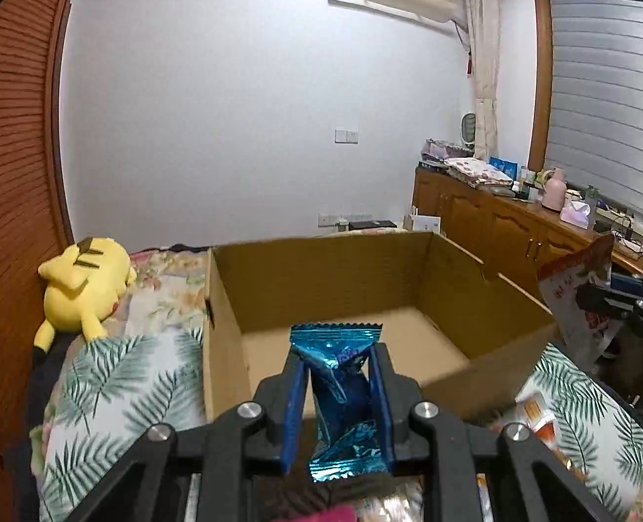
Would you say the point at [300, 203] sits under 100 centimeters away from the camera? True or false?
False.

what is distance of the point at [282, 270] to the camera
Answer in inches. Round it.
15 inches.

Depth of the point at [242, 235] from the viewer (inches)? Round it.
81 inches.

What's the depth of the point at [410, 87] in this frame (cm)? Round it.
191 centimeters.

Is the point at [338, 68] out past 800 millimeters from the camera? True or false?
True.

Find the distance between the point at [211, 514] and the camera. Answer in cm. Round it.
4 centimeters.

